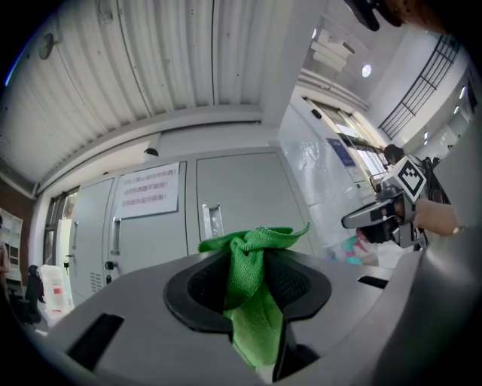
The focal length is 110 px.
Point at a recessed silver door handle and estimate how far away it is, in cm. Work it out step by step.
Location: (212, 220)
Endpoints: (203, 221), (221, 219)
Apparent span = √((221 − 203)² + (221 − 219)²) = 18 px
True span ≈ 4.3 cm
Distance = focal length × true span / apparent span = 110 × 4.3 / 18 = 26.3 cm
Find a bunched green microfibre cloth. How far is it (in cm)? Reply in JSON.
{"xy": [257, 243], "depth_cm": 8.4}
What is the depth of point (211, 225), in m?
0.254
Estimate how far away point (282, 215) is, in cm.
28.0
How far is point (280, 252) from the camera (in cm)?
8.3
